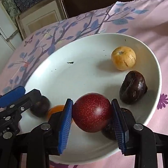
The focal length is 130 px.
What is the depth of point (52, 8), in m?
1.037
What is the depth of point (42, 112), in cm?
18.6
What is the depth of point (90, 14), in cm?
44.7
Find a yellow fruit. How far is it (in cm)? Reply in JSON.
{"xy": [123, 58], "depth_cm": 19.8}
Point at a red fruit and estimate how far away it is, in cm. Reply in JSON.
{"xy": [92, 112], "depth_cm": 10.5}
